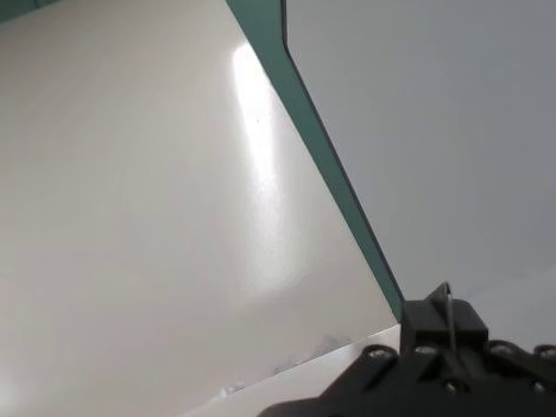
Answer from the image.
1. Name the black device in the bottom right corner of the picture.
Gripper
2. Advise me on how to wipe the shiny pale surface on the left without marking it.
Wipe it gently with a soft, clean cloth so the glossy finish doesn't get scratched.
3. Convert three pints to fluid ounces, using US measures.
48 fluid ounces
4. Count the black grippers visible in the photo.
Just one
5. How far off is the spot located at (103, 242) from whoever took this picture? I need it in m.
1.46
